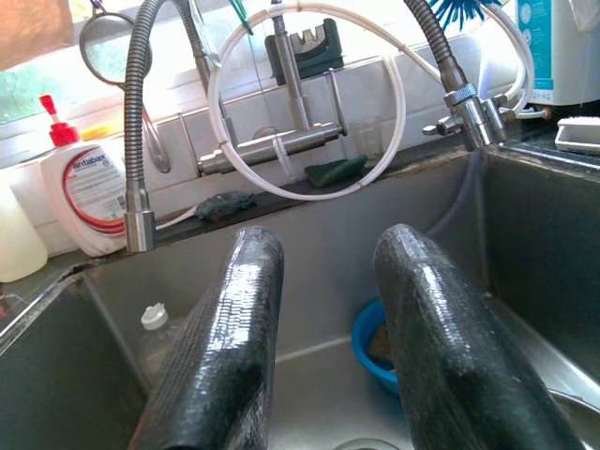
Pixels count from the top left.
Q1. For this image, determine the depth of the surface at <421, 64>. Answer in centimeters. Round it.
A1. approximately 41 centimeters

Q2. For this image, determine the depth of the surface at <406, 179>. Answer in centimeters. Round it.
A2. approximately 45 centimeters

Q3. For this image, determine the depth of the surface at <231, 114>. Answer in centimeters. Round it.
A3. approximately 46 centimeters

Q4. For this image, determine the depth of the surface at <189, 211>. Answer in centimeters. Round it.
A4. approximately 48 centimeters

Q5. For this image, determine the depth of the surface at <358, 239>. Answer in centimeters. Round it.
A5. approximately 47 centimeters

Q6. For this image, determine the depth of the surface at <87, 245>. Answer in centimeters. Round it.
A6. approximately 44 centimeters

